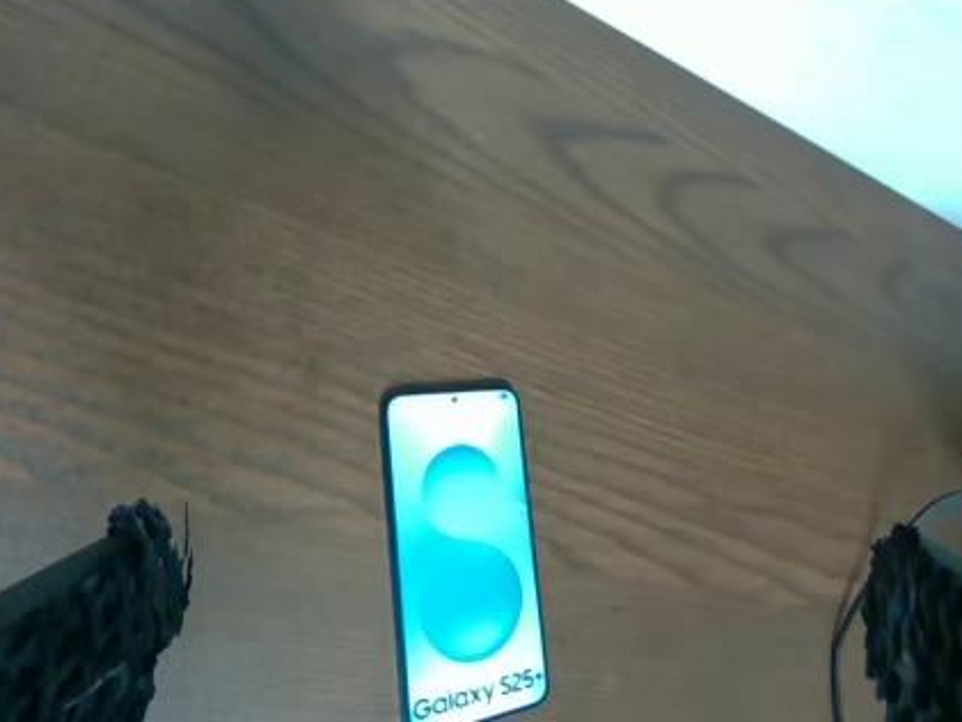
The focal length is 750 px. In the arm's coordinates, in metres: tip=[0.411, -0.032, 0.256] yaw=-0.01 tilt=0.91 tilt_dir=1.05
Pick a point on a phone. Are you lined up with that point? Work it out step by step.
Phone: pixel (461, 530)
Where the gripper would land, going straight down: (188, 547)
Gap right in the image ~ 0.122 m
Gap up in the image ~ 0.009 m
Image right, in the arm's axes = (cos(yaw), sin(yaw)) = (cos(-0.01), sin(-0.01)) = (1.000, -0.010)
Image up, in the arm's axes = (-sin(yaw), cos(yaw)) = (0.010, 1.000)
Move = gap right * image right + gap up * image up = 0.122 * (1.000, -0.010) + 0.009 * (0.010, 1.000) = (0.122, 0.008) m
Goal = tip + move = (0.411, -0.032) + (0.122, 0.008) = (0.533, -0.024) m
Distance to move = sqrt(0.122**2 + 0.008**2) = 0.122 m
Lined up (within 0.02 m)? 0.122 >= 0.02, so no
